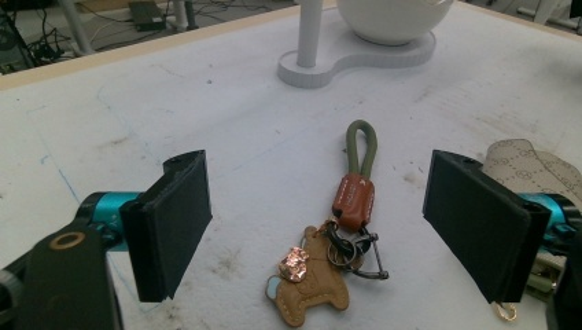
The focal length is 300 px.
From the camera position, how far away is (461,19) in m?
0.508

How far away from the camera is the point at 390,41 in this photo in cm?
34.7

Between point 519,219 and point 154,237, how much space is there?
83mm

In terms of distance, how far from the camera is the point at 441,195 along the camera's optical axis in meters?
0.095

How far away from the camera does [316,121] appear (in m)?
0.260

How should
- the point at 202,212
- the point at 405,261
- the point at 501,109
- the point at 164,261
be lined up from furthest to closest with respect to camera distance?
the point at 501,109 → the point at 405,261 → the point at 202,212 → the point at 164,261

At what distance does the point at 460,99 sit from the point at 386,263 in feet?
0.728

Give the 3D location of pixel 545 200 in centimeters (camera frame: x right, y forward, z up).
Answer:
(6.6, 7.7, -0.9)

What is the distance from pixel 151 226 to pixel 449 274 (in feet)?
0.539

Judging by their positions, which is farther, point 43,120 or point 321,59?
point 321,59

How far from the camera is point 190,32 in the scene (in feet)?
1.373

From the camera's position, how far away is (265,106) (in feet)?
0.887

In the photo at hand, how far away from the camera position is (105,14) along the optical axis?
6.329 feet

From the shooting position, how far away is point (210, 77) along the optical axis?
300 mm

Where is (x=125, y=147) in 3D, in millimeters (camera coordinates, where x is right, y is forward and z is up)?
(-123, 220, 13)

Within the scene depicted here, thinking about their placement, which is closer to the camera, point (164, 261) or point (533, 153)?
point (164, 261)

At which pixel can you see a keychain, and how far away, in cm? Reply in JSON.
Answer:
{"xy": [343, 233], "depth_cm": 18.1}

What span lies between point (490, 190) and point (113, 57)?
15.80 inches
